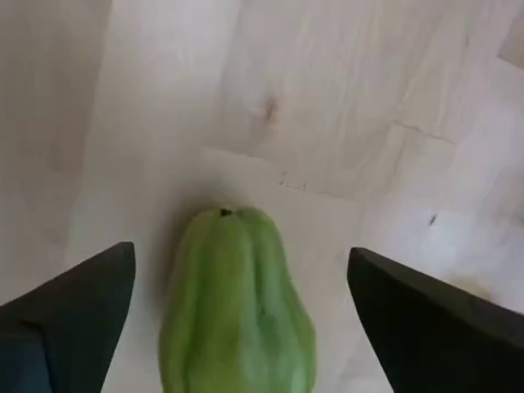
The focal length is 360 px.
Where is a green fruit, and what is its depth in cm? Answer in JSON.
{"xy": [238, 332], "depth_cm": 12.9}
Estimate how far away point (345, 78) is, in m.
0.16
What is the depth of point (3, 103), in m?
0.13
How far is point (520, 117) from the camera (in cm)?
20.2
